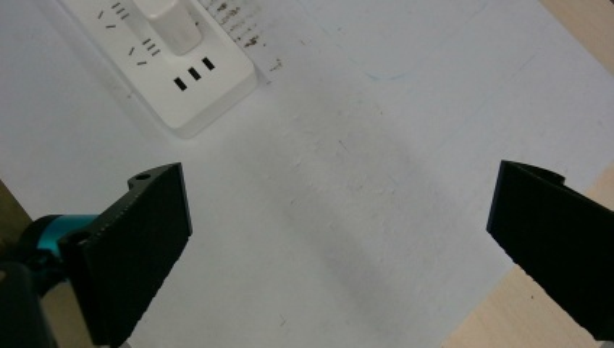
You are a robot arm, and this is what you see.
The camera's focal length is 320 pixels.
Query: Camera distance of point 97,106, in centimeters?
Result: The camera is 27.2 centimeters from point 97,106.
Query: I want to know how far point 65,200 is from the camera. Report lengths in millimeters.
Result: 258 millimeters.
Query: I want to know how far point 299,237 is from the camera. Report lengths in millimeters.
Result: About 264 millimeters from the camera.
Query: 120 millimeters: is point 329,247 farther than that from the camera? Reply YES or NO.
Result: YES
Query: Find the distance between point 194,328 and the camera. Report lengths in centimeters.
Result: It's about 24.8 centimeters away.
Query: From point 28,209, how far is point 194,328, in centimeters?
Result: That's roughly 16.7 centimeters.
